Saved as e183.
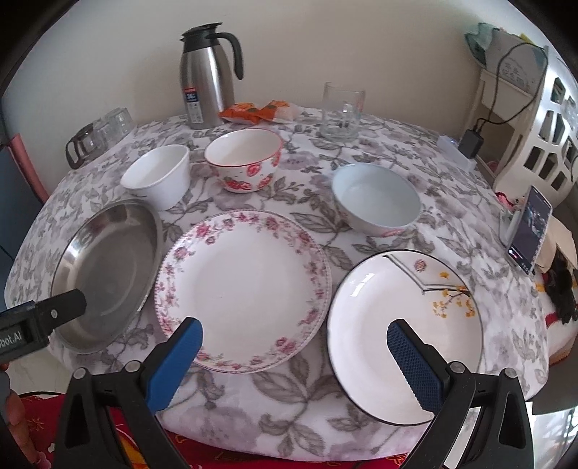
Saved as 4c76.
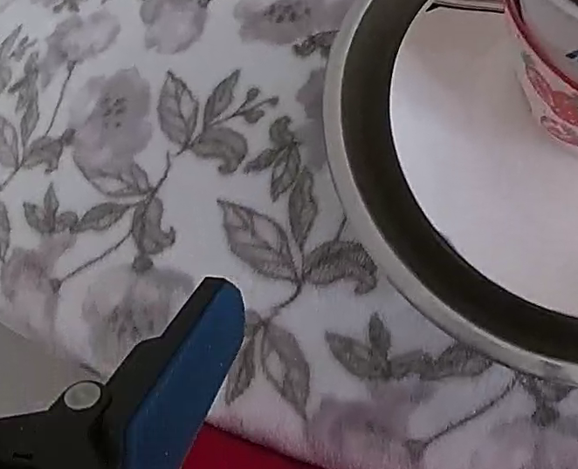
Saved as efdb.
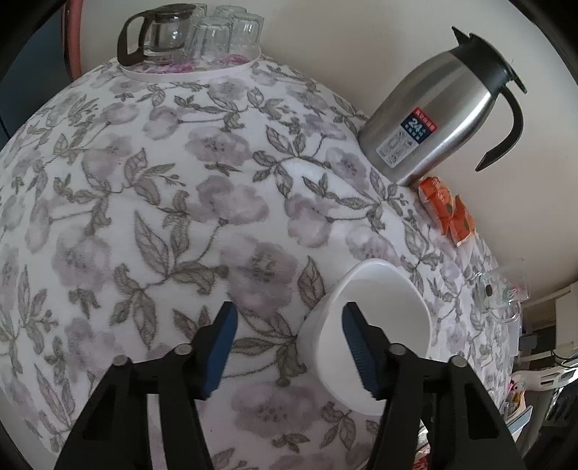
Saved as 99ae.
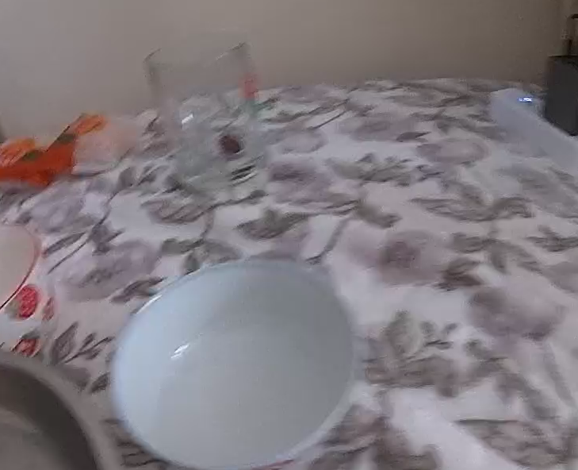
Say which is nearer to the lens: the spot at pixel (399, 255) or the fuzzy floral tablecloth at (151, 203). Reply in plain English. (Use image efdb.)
It's the fuzzy floral tablecloth at (151, 203).
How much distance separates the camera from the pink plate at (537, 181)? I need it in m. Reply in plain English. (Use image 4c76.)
Roughly 0.198m from the viewpoint.
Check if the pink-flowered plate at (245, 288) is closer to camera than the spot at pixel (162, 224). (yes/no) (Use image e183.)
yes
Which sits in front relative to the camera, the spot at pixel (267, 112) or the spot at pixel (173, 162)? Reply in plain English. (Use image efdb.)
the spot at pixel (173, 162)
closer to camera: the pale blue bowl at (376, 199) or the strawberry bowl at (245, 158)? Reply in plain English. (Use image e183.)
The pale blue bowl is nearer.
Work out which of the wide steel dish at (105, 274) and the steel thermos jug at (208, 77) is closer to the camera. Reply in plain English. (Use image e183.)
The wide steel dish, by the look of it.
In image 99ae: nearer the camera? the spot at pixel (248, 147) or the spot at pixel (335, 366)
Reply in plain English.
It's the spot at pixel (335, 366).
